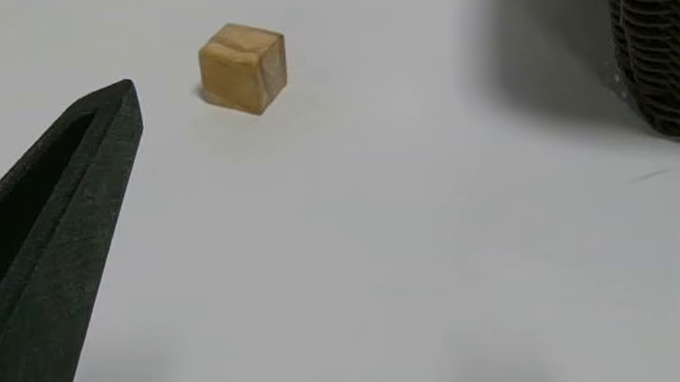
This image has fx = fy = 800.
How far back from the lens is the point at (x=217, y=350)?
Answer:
9.4 in.
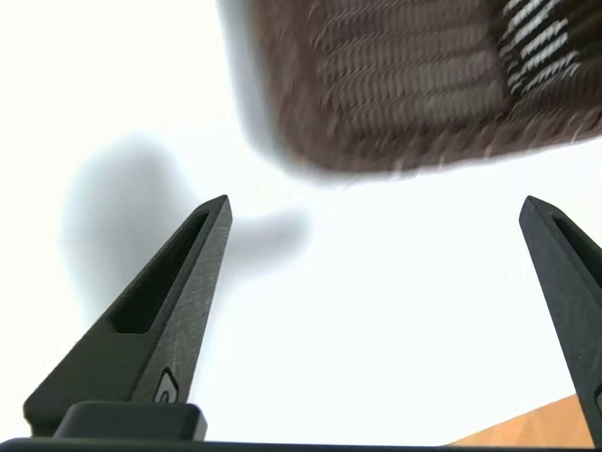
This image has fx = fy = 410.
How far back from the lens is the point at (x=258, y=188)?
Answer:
11.3 in.
